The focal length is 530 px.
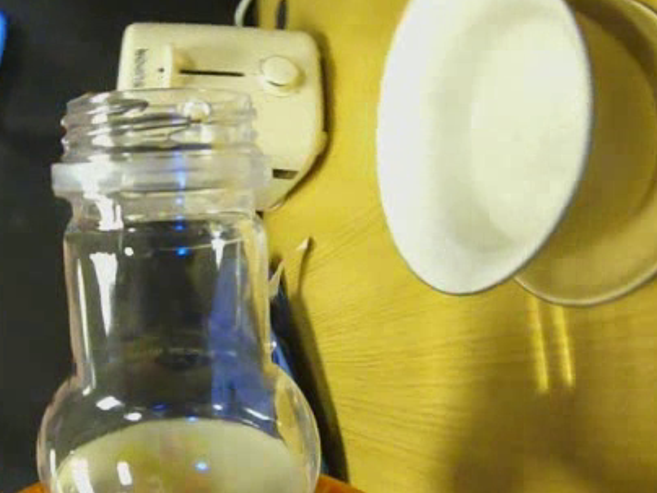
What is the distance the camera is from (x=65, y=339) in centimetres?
43.2

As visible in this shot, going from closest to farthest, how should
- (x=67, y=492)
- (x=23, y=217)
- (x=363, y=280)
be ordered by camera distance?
(x=67, y=492) < (x=363, y=280) < (x=23, y=217)

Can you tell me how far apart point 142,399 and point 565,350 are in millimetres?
131

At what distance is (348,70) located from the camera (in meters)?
0.336

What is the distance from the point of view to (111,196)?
0.079 metres

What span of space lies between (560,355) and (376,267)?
14.3 centimetres

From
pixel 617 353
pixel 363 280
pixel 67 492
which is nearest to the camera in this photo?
pixel 67 492

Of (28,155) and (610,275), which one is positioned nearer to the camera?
(610,275)

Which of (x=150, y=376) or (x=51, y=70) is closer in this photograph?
(x=150, y=376)

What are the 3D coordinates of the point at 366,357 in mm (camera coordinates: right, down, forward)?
(23, 69, 284)

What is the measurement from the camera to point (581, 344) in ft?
0.486

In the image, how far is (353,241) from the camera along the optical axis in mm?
320

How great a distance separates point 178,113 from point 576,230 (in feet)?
0.419

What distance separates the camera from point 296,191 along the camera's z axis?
0.426m

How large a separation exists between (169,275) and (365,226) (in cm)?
22.8

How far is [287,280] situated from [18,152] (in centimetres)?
31.1

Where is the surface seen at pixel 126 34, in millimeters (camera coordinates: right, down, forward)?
(-128, -166, 308)

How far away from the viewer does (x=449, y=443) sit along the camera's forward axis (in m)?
0.200

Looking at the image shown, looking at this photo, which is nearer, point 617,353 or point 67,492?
point 67,492

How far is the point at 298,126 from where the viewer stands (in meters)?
0.345

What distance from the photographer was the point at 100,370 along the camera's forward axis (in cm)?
8.4

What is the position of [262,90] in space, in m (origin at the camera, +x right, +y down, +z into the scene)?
(-0.040, -0.119, 0.335)
